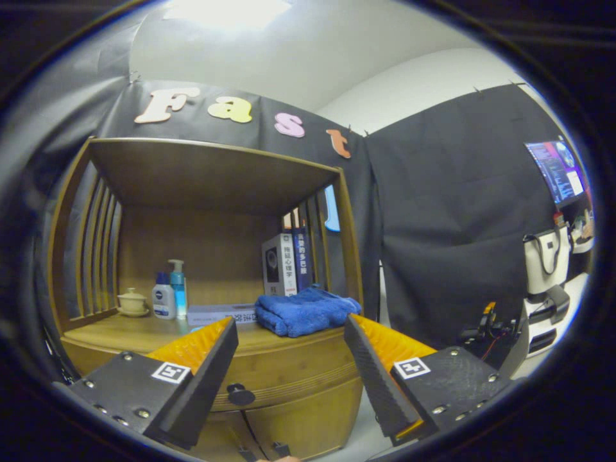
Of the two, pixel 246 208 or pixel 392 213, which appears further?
pixel 392 213

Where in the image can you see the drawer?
(287, 379)

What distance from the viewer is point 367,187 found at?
1245mm

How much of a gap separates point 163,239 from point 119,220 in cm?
16.4

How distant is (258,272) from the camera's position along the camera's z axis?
64.6 cm

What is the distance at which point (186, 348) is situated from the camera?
3.23 inches

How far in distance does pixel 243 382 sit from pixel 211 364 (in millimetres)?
226

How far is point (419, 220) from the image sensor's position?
1.069m

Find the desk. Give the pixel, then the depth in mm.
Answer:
(133, 330), 240 mm

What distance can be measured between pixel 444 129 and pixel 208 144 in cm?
134.6

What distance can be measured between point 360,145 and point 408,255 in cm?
93.5

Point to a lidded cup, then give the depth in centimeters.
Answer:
(133,301), 34.0 centimeters

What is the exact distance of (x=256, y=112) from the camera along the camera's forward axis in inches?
34.48

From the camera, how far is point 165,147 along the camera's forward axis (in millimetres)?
294

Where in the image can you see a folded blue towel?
(304, 310)

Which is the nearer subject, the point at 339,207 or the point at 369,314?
the point at 339,207

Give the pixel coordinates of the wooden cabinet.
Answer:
(319,417)

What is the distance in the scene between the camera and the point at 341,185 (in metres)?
0.482

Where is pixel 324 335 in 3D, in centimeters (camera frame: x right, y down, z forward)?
(3.1, 20.0, 31.3)

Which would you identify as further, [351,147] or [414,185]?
[351,147]

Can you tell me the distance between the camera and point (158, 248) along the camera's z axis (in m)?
0.501

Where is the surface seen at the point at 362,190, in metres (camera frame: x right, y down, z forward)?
(0.330, -0.275, 1.210)
